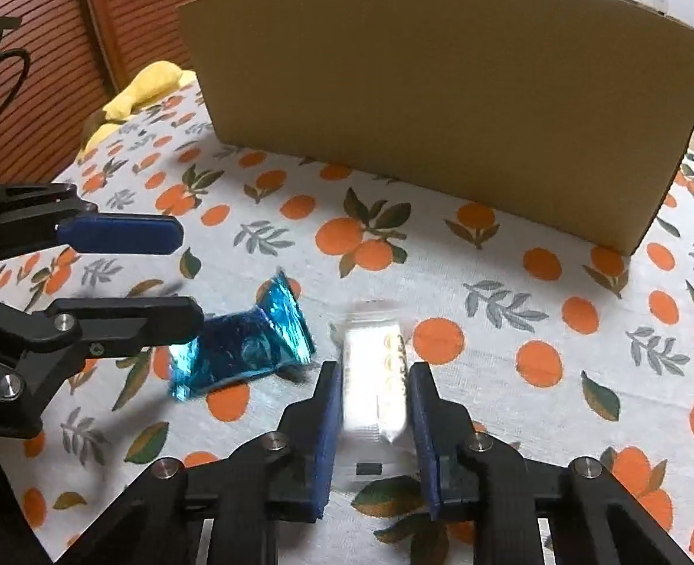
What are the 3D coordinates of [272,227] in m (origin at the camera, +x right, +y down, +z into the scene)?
(-0.040, -0.029, 0.191)

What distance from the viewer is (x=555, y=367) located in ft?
0.395

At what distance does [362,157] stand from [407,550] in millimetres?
194

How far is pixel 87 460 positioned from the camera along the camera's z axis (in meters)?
0.116

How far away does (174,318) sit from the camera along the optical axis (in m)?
0.108

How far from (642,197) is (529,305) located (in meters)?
0.076

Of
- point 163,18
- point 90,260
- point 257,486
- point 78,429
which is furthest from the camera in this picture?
point 163,18

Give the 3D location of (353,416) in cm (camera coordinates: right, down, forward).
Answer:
(0.2, 4.1, 10.6)

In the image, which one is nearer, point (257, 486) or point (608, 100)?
point (257, 486)

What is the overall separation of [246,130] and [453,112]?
15.5 cm

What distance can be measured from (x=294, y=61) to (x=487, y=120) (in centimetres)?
10.7

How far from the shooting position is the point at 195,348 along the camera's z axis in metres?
0.134

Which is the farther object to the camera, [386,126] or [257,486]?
[386,126]

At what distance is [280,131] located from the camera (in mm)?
223

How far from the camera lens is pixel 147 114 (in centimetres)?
36.9

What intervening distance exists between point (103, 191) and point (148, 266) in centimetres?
14.0

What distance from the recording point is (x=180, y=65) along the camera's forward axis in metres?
0.771

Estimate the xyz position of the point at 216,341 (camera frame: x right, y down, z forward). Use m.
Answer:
(-0.050, 0.023, 0.133)

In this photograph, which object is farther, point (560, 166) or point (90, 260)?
point (90, 260)

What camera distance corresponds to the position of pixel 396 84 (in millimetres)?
153

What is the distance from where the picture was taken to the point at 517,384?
120 millimetres

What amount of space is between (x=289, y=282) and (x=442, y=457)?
0.109m

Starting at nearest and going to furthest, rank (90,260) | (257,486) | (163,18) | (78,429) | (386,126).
(257,486) < (78,429) < (386,126) < (90,260) < (163,18)
